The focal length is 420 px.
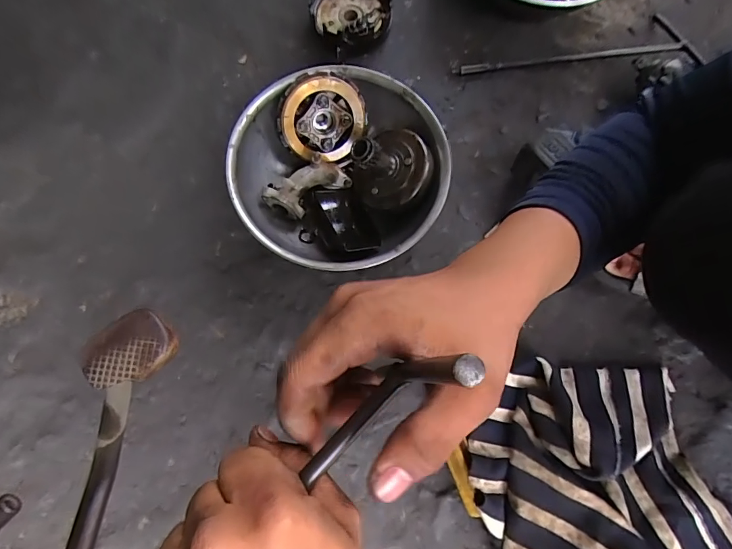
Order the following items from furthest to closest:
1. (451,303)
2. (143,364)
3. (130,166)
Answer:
(130,166), (143,364), (451,303)

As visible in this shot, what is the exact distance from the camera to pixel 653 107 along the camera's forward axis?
0.319 meters

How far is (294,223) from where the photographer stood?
549 millimetres

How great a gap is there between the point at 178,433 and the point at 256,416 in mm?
96

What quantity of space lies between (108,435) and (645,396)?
1.751 feet

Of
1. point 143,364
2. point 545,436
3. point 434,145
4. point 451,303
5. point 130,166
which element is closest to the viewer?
point 451,303

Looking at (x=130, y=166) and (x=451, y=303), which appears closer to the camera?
(x=451, y=303)

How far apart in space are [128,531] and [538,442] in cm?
48.6

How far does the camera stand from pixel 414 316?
0.621ft

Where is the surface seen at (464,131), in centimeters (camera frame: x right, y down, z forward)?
(13.7, -20.0, 59.4)

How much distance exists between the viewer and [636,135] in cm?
30.1

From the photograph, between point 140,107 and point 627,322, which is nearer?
point 627,322

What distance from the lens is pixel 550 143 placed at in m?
0.511

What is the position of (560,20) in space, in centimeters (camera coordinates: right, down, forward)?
(28.8, -37.7, 63.6)

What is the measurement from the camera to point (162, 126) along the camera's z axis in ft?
1.939

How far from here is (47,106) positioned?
2.029 feet

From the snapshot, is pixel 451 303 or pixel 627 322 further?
pixel 627 322

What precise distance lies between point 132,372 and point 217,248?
1.129ft

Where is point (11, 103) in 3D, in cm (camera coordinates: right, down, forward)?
(-56.1, -27.0, 64.7)

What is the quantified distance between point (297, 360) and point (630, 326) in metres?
0.495

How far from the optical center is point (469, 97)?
1.978 feet

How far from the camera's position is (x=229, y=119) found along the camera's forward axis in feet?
1.953

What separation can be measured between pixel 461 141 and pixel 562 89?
0.176m
